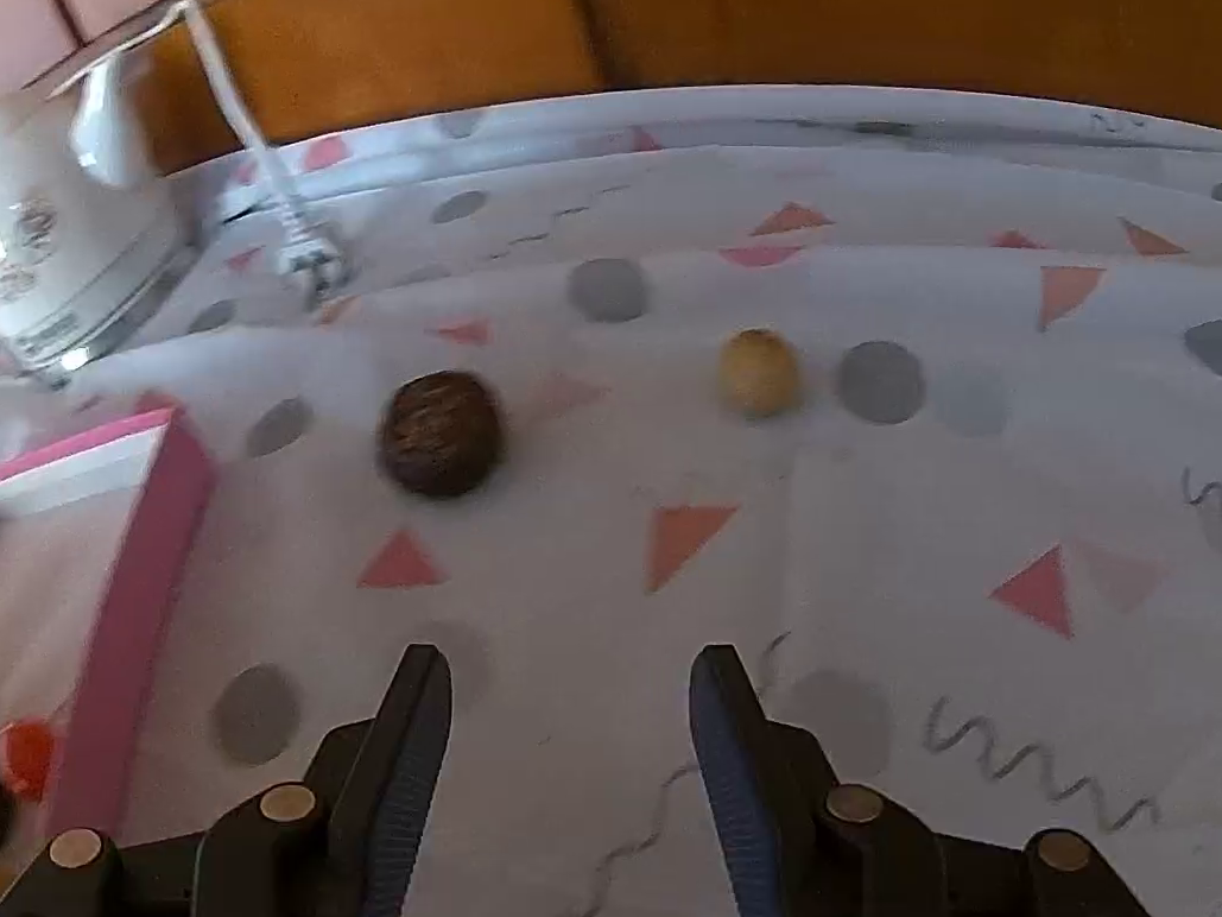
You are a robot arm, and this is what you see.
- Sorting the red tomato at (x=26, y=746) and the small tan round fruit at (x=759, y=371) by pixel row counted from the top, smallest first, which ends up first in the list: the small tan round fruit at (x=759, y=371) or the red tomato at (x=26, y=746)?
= the small tan round fruit
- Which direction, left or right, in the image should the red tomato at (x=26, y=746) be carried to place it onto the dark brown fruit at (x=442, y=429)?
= right
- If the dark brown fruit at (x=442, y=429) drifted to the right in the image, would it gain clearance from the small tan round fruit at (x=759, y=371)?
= no
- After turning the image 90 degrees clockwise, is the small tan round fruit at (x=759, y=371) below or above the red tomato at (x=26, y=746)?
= below
